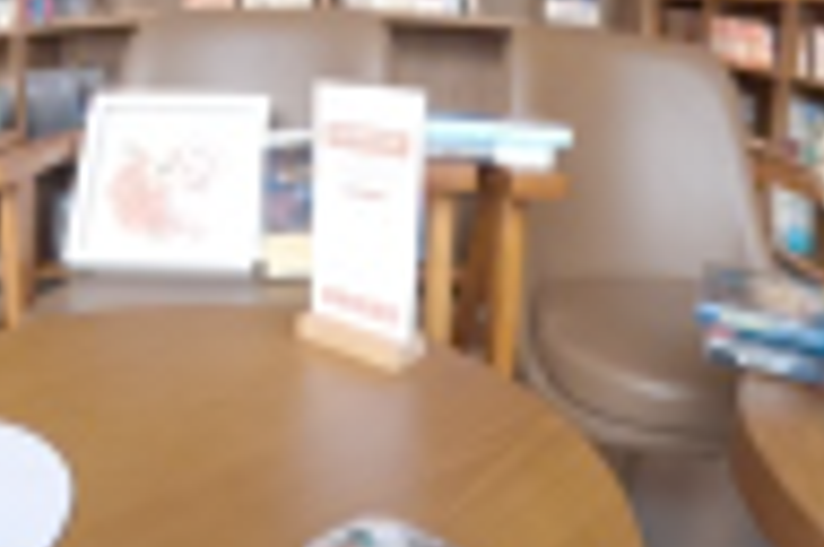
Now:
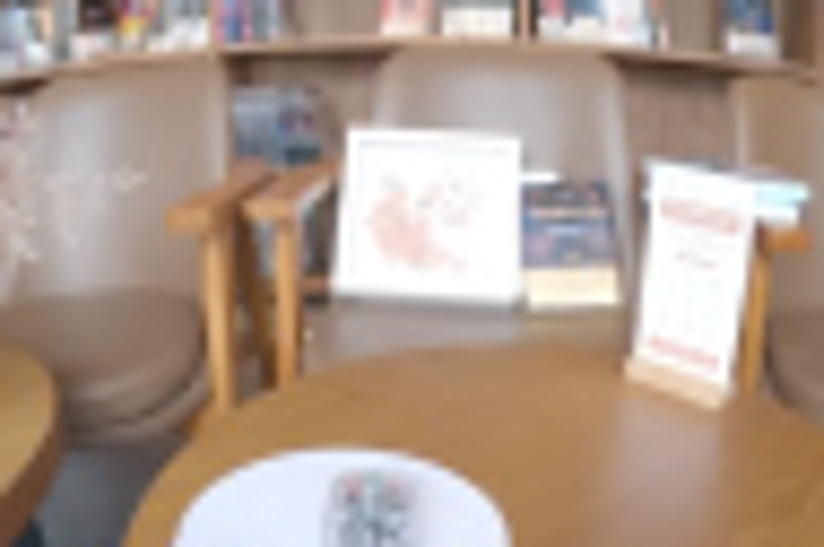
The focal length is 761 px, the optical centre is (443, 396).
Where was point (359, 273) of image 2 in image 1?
[95, 245]
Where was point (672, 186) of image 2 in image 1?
[337, 109]
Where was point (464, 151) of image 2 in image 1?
[208, 113]
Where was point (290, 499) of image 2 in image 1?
out of view
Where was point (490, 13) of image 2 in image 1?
out of view
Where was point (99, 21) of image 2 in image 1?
out of view
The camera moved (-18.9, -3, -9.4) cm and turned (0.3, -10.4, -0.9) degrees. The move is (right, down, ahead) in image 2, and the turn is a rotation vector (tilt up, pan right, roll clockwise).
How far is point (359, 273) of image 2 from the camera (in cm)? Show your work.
Match in image 1: (95, 245)
Lens distortion: too large to triangulate
Depth ≈ 122.3 cm
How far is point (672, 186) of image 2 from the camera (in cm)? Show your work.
Match in image 1: (337, 109)
Lens distortion: too large to triangulate
Depth ≈ 67.2 cm
